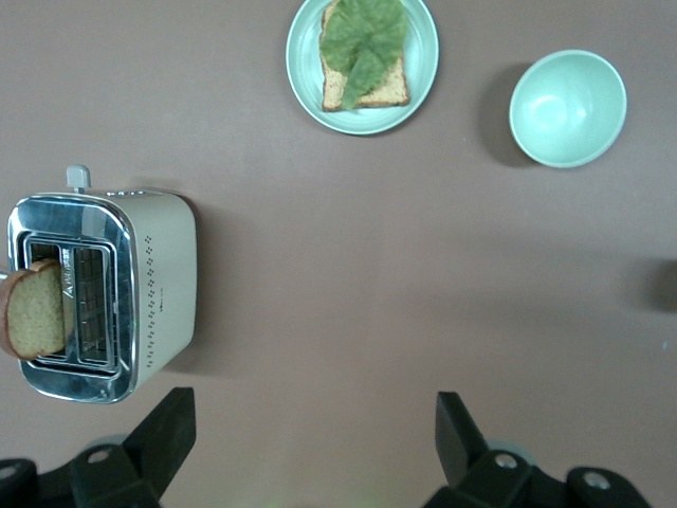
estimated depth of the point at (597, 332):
59 centimetres
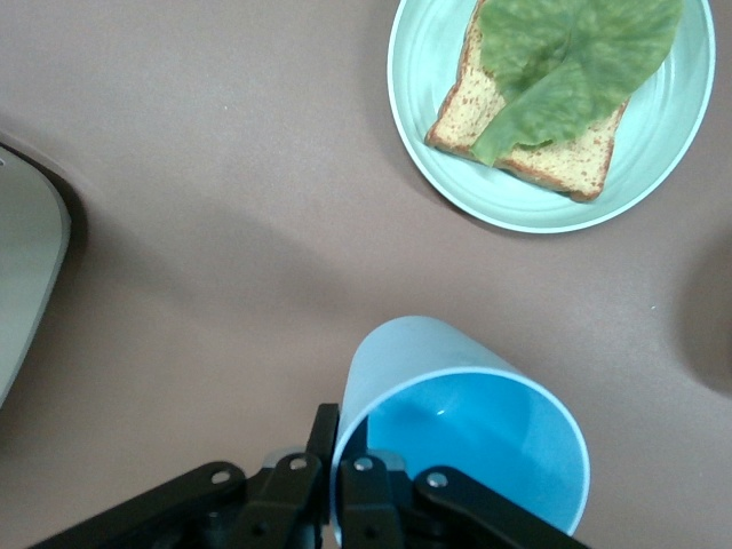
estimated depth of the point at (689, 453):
32 centimetres
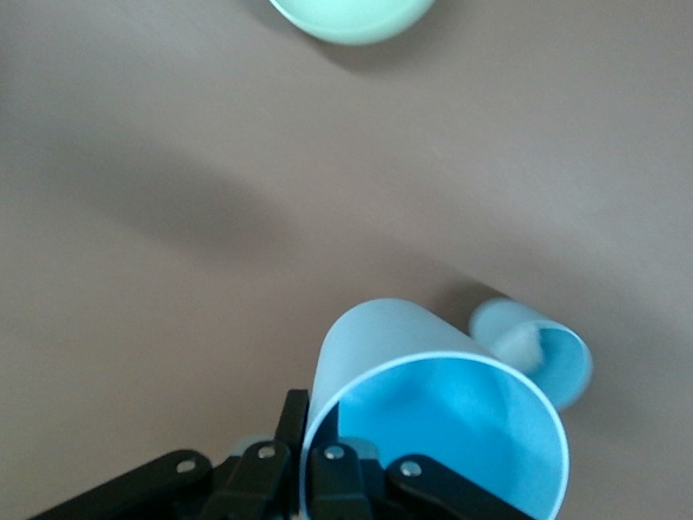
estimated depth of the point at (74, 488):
46 centimetres
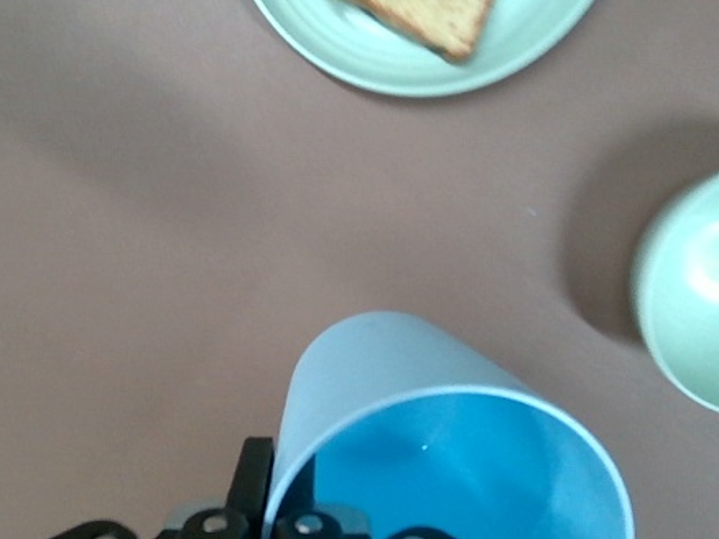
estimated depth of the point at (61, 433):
40 centimetres
